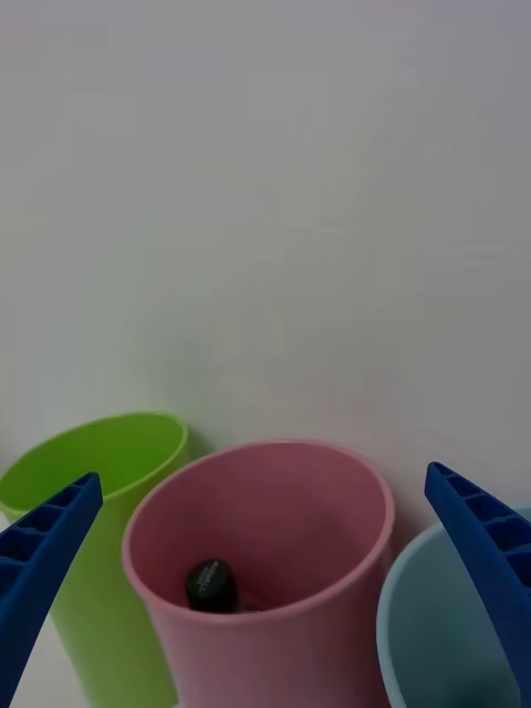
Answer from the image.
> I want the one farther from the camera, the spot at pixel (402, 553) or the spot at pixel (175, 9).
The spot at pixel (175, 9).
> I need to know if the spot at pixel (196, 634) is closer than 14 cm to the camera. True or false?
False.
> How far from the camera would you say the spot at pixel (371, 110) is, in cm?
Roughly 25.1 cm.
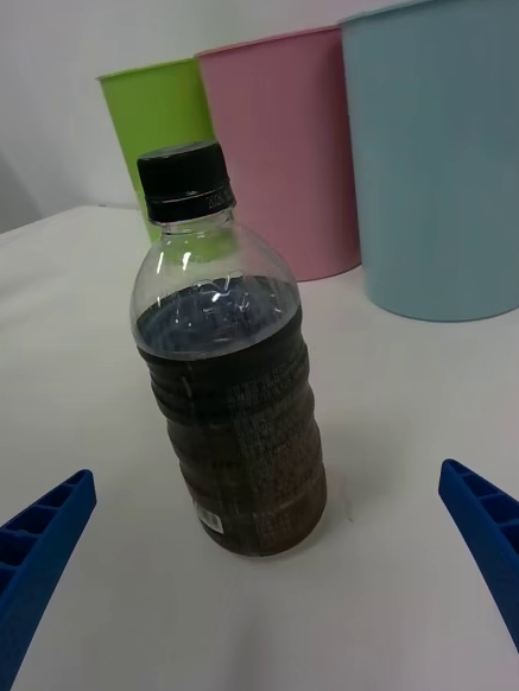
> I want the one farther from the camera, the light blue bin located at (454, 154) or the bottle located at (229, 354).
The light blue bin.
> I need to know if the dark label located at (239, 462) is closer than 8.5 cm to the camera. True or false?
False.
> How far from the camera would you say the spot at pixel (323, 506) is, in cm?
Roughly 23.8 cm.
